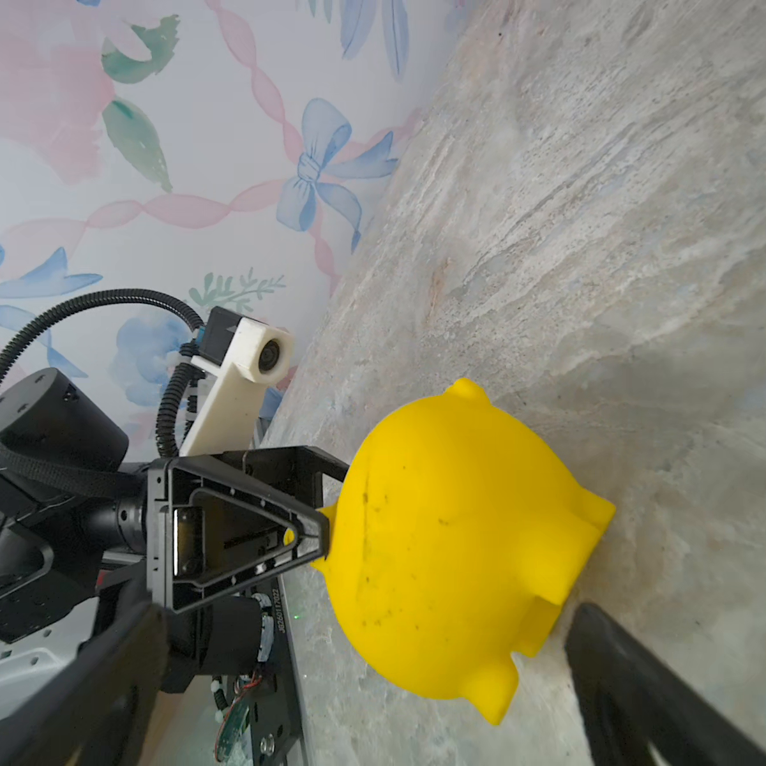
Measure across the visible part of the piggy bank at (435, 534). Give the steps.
True size: about 8.7 cm
Endpoints: (344, 484), (562, 604)
Size in pixels = sqrt((562 - 344)^2 + (604 - 484)^2) = 249 px
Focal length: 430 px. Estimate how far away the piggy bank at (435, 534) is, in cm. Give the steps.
Depth = focal length * true size / size in pixels = 430 * 8.7 / 249 = 15.0 cm
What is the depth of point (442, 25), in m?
0.516
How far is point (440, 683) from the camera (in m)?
0.157
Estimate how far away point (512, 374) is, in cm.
26.5
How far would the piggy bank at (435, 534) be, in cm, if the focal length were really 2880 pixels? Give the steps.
Depth = focal length * true size / size in pixels = 2880 * 8.7 / 249 = 100.6 cm
